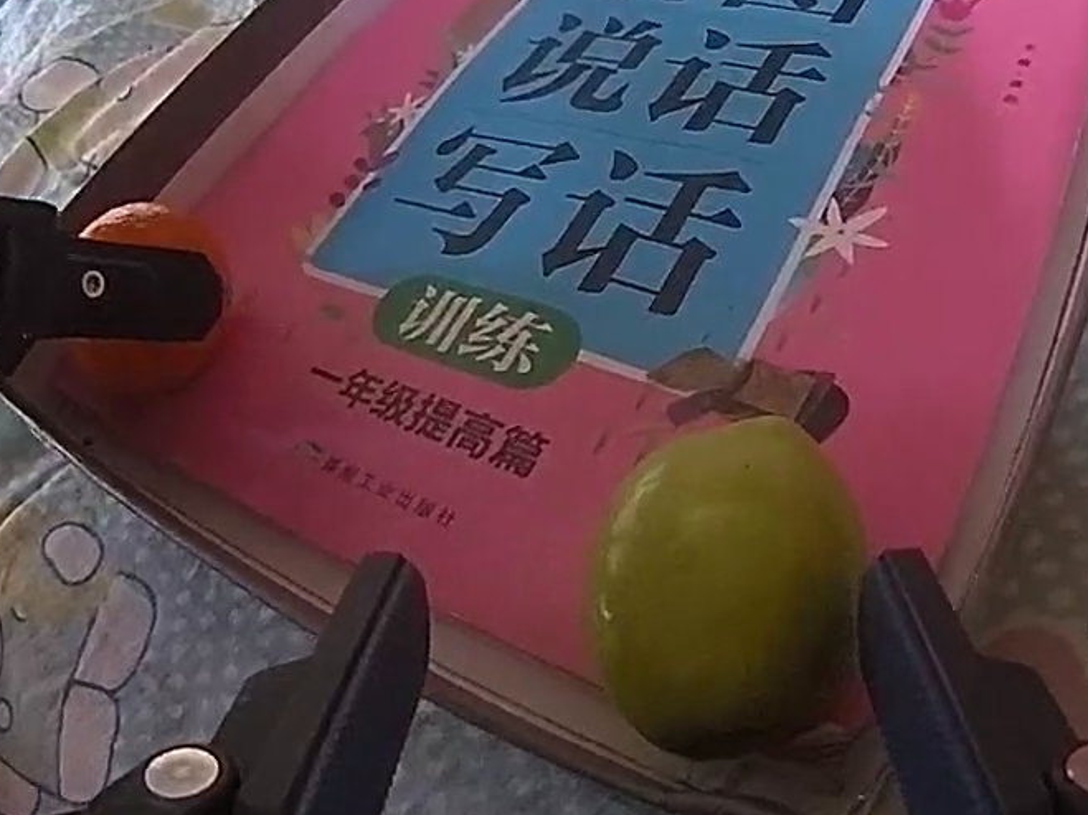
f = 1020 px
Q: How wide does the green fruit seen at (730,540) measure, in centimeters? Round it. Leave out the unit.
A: 4
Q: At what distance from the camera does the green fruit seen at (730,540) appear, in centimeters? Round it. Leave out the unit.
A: 13
